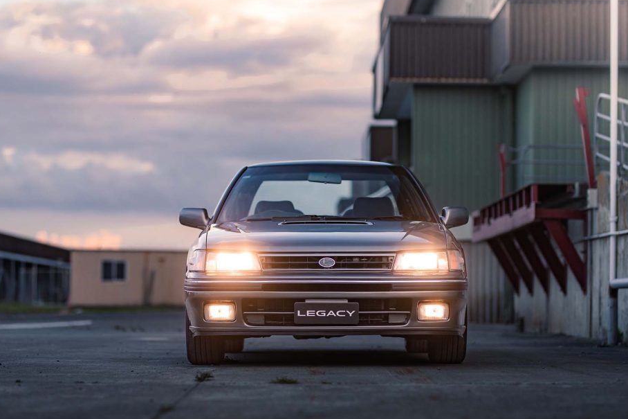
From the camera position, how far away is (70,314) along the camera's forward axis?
1588 inches

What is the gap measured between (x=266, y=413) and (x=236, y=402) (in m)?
0.52

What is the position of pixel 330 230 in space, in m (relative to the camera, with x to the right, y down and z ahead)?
(0.13, 0.16, 9.03)

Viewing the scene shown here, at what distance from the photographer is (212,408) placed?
5817mm

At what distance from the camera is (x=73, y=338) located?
16.8m

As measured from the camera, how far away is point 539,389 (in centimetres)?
683

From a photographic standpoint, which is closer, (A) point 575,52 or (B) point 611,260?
(B) point 611,260

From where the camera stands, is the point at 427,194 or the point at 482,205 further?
the point at 482,205

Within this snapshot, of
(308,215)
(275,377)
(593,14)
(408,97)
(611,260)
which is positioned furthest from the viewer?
(408,97)

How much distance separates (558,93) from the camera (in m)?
27.2

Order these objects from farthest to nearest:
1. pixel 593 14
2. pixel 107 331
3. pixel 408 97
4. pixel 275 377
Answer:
pixel 408 97 > pixel 593 14 > pixel 107 331 > pixel 275 377

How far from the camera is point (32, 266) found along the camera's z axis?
213 ft

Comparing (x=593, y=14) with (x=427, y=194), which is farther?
(x=593, y=14)

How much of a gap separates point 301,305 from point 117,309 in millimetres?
42388

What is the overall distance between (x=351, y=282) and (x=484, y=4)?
75.7ft

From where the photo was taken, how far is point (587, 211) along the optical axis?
15.9m

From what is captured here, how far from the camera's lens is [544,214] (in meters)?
15.9

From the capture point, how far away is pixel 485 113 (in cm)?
2946

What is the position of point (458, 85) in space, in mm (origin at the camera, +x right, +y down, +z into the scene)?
(3545, -3029, 29465)

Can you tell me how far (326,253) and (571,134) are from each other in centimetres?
1928

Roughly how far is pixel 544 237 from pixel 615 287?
3833 millimetres

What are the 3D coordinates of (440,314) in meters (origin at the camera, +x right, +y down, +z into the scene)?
(0.92, 0.76, 8.78)

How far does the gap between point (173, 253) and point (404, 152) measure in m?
21.6
